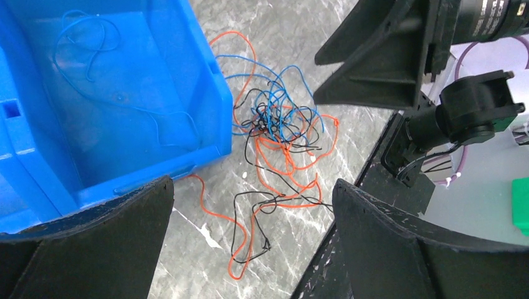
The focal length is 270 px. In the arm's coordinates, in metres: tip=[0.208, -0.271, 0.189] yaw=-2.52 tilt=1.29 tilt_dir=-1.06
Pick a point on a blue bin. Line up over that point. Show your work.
Blue bin: at (116, 103)
Where the gripper would land: (198, 220)
Offset right in the picture ≈ -0.106 m
Offset up in the picture ≈ 0.122 m
Picture right, in the arm's axes = (cos(yaw), sin(yaw)) = (cos(-2.52), sin(-2.52)) = (-0.813, -0.582)
Picture up, in the arm's axes = (-sin(yaw), cos(yaw)) = (0.582, -0.813)
Move = offset right × picture right + offset up × picture up = -0.106 × (-0.813, -0.582) + 0.122 × (0.582, -0.813) = (0.157, -0.037) m
Goal = tip + move = (0.208, -0.271) + (0.157, -0.037) = (0.365, -0.308) m
Length of the move = √(0.157² + (-0.037)²) = 0.161 m
Lined up before the move (within 0.02 m)? 0.161 ≥ 0.02, so no
